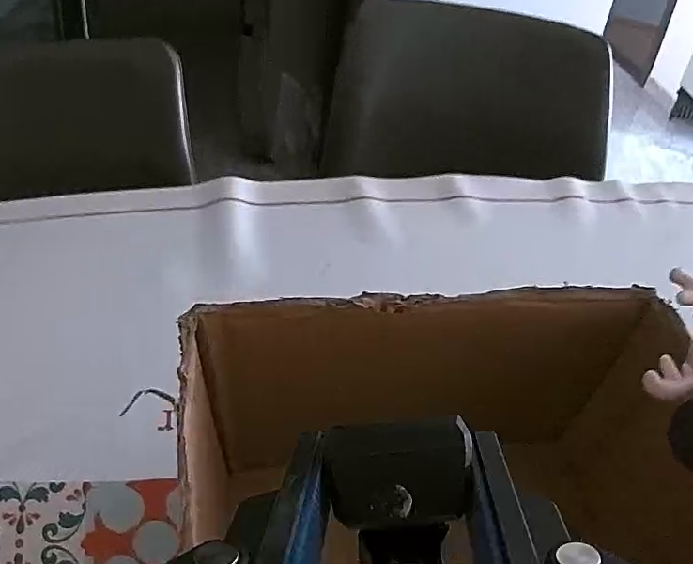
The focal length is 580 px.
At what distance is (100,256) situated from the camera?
465 mm

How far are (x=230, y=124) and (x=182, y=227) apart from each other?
1524 millimetres

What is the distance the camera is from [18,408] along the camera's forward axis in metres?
0.356

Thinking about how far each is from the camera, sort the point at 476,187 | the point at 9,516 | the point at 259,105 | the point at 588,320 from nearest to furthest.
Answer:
the point at 588,320, the point at 9,516, the point at 476,187, the point at 259,105

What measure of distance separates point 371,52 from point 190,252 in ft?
1.156

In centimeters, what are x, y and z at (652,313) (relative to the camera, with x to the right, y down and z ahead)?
(15.7, 1.5, 26.8)

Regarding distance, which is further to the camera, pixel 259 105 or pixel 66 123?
pixel 259 105

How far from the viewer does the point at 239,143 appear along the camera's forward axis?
1803 millimetres

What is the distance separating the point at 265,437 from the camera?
294 mm

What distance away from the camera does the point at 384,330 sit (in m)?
0.244

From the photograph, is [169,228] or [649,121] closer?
[169,228]

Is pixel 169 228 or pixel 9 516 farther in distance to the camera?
pixel 169 228

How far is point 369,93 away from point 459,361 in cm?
49.3

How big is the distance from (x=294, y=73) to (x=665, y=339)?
57.12 inches

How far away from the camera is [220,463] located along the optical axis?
0.917 ft

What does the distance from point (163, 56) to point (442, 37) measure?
1.114 ft

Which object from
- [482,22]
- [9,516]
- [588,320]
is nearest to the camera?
[588,320]

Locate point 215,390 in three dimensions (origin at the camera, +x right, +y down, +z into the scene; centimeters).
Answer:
(-6.0, 4.9, 25.4)

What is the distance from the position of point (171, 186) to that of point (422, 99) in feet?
1.095

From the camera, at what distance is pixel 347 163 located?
72.8cm

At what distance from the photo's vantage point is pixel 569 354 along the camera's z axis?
11.25 inches

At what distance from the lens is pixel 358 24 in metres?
0.653

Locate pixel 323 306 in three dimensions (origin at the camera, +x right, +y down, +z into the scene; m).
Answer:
(-0.009, 0.010, 0.234)
